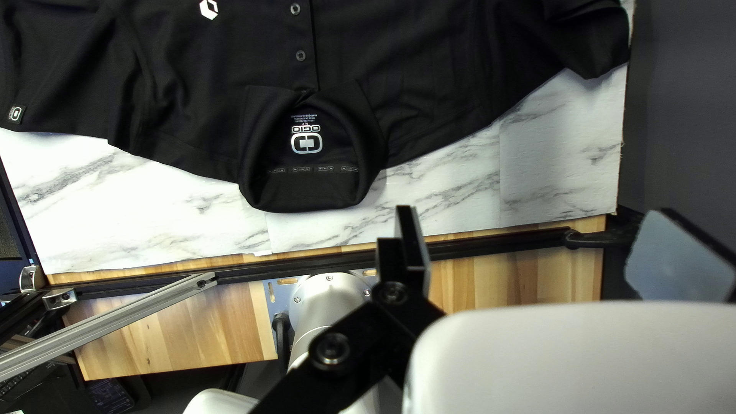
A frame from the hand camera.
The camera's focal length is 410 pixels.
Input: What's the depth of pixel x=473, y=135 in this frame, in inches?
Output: 19.8 in.
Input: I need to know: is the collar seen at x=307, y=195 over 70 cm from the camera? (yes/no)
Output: No.
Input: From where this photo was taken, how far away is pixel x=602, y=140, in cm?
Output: 50.7 cm.
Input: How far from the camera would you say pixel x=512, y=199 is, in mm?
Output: 528 mm.
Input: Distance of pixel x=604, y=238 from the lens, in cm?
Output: 52.7 cm.
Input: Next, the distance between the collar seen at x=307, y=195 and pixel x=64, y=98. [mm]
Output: 301 mm.
